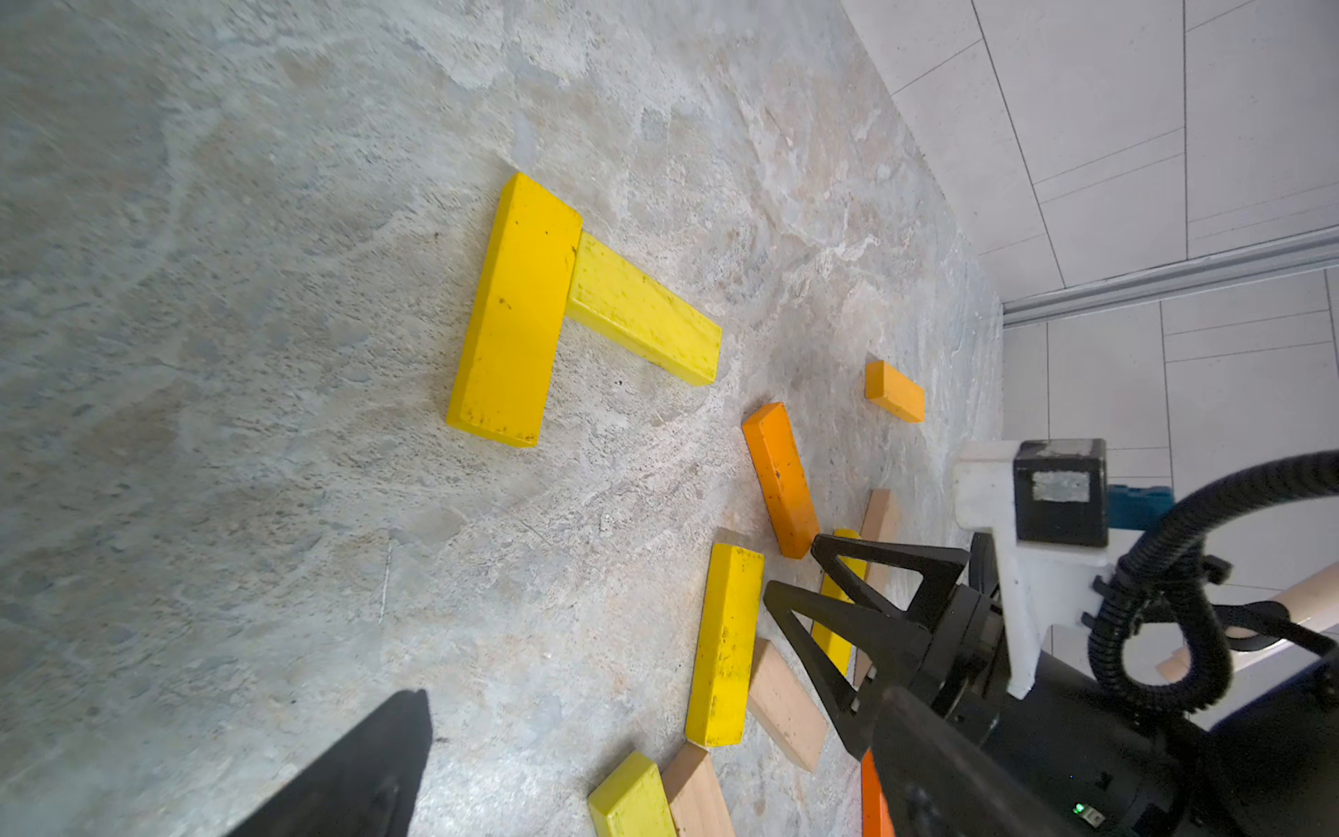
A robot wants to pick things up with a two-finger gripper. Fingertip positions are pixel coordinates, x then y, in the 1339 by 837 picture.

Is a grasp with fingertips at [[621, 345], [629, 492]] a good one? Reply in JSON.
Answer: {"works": false, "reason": "finger_hits_object"}

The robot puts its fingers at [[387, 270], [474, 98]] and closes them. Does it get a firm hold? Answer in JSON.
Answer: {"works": false, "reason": "misses"}

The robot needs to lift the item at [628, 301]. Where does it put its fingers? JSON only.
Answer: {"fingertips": [[603, 362], [627, 251]]}

